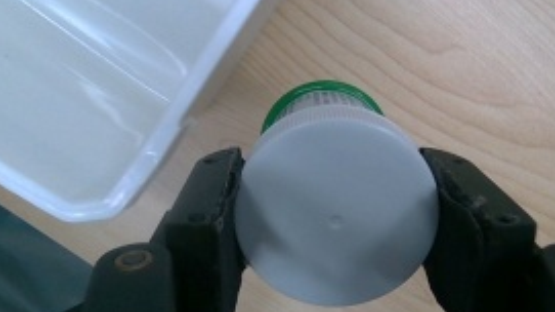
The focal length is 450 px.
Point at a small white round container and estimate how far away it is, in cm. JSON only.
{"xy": [338, 204], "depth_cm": 8.3}
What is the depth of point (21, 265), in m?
0.407
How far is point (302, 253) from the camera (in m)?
0.086
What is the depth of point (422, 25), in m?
0.245
